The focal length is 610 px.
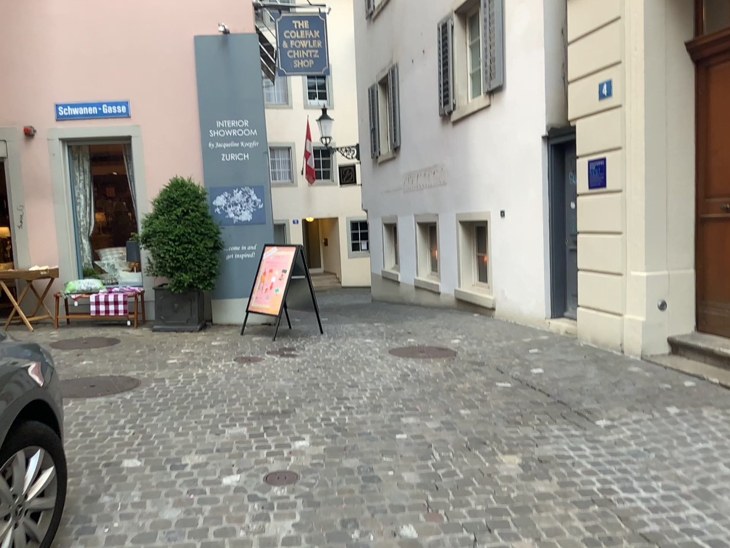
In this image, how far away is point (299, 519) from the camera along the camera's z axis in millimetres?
2641

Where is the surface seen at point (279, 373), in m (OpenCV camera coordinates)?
(-0.64, 0.81, 4.92)

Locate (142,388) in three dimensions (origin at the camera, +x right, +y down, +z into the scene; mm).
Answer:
(-1597, 840, 4480)

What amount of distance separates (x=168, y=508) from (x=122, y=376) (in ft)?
7.49

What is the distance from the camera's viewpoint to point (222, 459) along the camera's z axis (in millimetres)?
3244

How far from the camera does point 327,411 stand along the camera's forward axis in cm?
403

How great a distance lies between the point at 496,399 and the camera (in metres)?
4.29

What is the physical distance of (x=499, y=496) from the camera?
2.87 m

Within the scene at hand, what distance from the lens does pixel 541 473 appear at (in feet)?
10.2

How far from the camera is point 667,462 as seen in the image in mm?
3268

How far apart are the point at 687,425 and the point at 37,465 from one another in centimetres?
358

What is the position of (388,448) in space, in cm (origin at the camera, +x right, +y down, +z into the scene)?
(16, 98, 341)

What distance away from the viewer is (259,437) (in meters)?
3.57

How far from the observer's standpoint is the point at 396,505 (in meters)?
2.78
